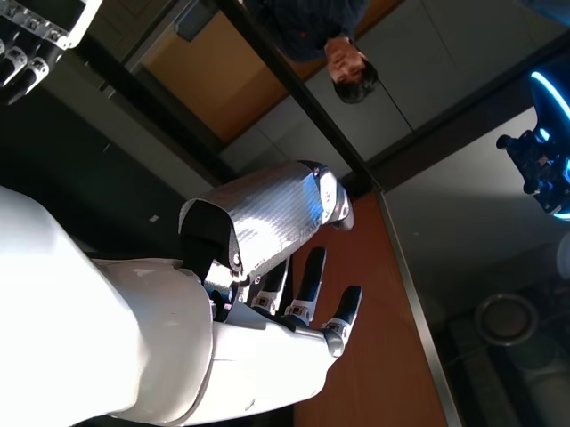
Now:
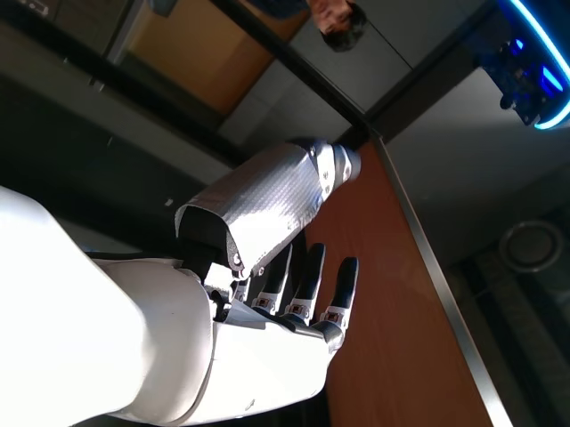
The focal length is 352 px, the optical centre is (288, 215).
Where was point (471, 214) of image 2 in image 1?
[452, 279]
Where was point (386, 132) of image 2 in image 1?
[384, 184]
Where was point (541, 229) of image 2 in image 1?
[517, 304]
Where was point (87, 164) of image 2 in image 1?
[80, 165]
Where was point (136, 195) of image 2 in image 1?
[123, 205]
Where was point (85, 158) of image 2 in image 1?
[79, 160]
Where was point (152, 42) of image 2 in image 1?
[170, 61]
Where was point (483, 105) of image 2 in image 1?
[475, 175]
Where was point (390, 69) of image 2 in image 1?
[393, 127]
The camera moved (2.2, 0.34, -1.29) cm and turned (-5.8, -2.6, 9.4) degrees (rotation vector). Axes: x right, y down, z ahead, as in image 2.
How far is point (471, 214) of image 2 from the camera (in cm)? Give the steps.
Same point in image 1: (452, 279)
Lens distortion: small
With the camera's turn undone = (452, 279) rotated by (5.8, 2.6, -9.4) degrees = (476, 215)
Disparity in x = 476 − 471 = 5 px, too small to triangulate
Depth ≈ 281.8 cm
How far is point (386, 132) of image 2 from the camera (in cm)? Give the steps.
Same point in image 1: (384, 184)
Lens distortion: small
With the camera's turn undone = (384, 184) rotated by (5.8, 2.6, -9.4) degrees = (394, 130)
Disparity in x = 394 − 386 = 8 px, too small to triangulate
Depth ≈ 240.1 cm
